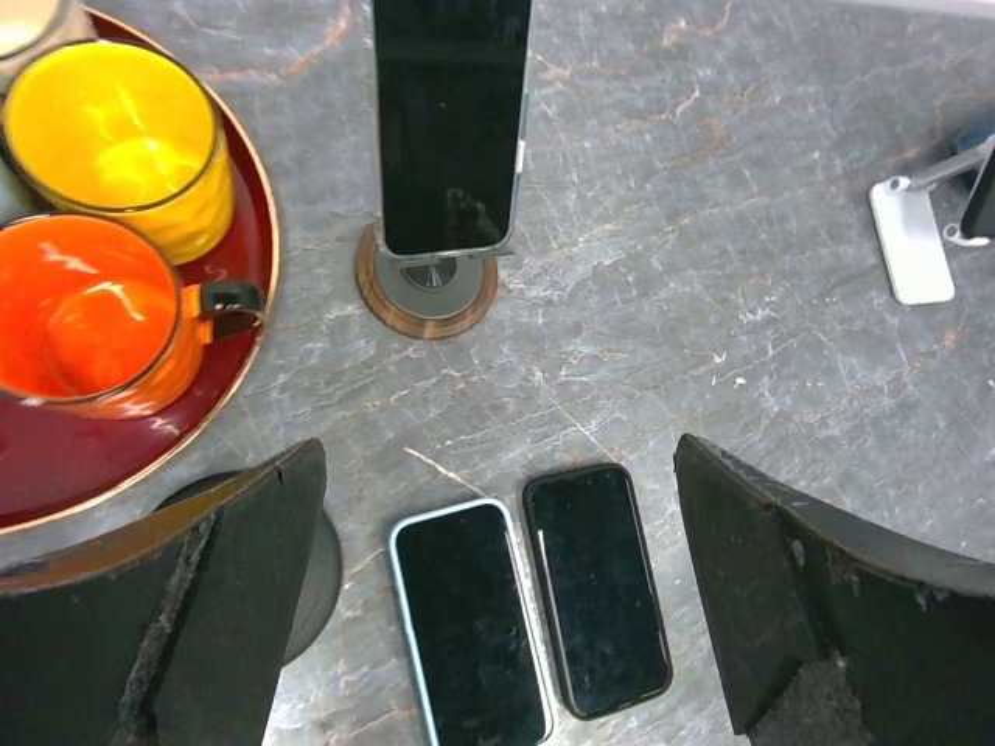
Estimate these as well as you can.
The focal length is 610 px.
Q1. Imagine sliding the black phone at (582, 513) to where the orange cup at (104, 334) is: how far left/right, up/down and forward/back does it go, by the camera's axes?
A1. left 10.6 inches, then up 4.4 inches, then back 2.5 inches

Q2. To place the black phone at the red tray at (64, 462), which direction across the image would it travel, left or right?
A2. left

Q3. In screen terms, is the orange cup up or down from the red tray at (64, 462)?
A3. up

